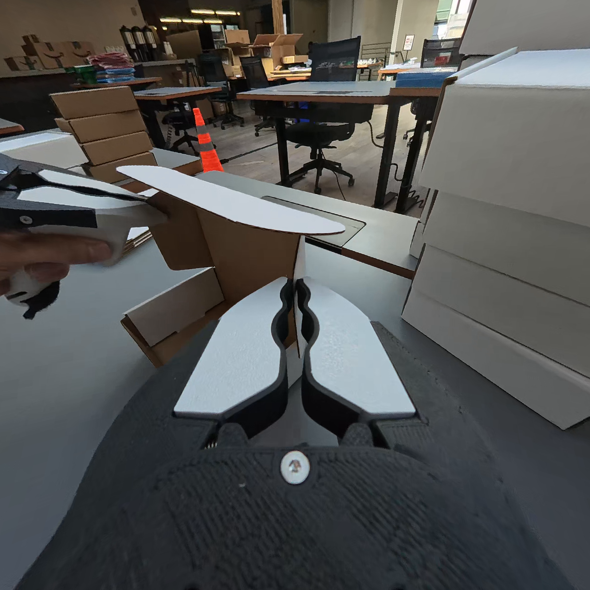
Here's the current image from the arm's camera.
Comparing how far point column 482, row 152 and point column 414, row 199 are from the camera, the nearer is point column 482, row 152.
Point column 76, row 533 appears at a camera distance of 44 millimetres.
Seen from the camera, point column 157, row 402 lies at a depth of 66 millimetres.
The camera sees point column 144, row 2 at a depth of 4969 millimetres.
